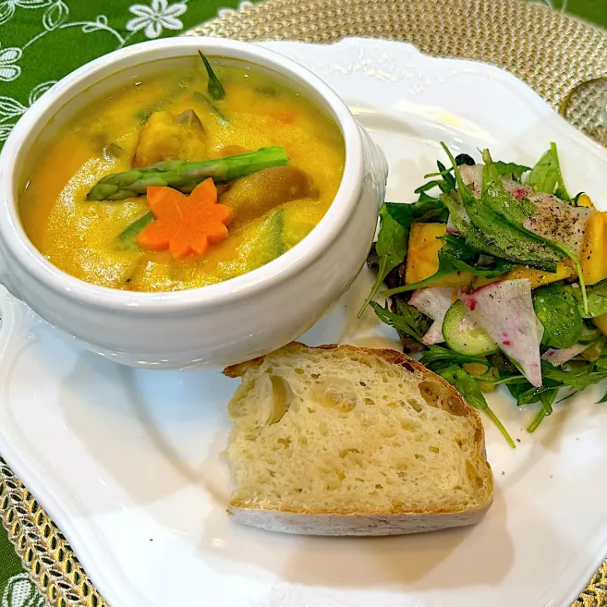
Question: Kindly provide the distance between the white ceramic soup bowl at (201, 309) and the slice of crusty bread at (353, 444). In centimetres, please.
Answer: 8.1 centimeters

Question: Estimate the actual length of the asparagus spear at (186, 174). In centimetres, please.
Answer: 7.1 centimeters

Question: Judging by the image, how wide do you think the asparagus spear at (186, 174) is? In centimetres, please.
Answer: 1.1 centimeters

